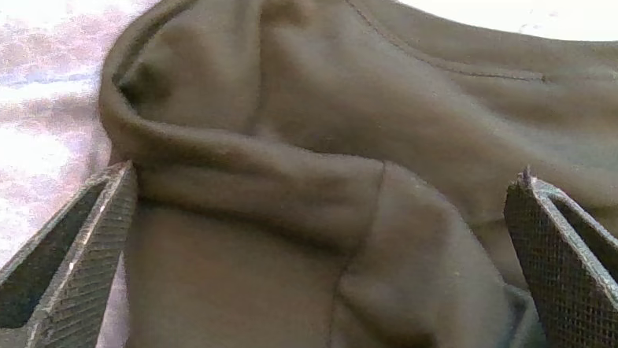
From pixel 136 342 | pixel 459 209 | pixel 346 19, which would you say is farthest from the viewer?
pixel 346 19

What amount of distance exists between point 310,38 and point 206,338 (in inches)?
4.04

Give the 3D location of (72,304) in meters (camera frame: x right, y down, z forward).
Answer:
(-0.030, 0.016, 0.062)

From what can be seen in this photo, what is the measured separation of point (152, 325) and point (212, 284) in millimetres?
14

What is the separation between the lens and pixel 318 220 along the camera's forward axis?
104 millimetres

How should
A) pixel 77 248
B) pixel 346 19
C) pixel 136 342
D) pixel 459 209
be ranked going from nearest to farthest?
pixel 77 248
pixel 136 342
pixel 459 209
pixel 346 19

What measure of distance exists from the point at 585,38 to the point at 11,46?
21.0 cm

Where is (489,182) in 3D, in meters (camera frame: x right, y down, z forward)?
(0.045, 0.002, 0.132)

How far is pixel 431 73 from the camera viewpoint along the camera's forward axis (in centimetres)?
18.1

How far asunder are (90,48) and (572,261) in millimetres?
140

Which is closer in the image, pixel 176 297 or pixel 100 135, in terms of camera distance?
pixel 176 297

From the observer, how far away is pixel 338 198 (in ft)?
0.341

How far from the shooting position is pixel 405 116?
6.34 inches

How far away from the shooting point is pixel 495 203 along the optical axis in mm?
126

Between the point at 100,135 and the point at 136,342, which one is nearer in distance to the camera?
the point at 136,342

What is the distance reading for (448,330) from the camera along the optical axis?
0.101m

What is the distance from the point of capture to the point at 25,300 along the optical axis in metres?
0.060

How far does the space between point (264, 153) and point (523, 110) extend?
0.414 feet

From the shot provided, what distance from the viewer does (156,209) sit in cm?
10.2

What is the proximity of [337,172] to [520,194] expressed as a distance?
0.035 meters

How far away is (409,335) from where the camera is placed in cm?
10.2

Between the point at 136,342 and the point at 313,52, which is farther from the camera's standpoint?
the point at 313,52

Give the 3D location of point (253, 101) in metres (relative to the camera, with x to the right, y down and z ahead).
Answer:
(-0.017, -0.021, 0.152)
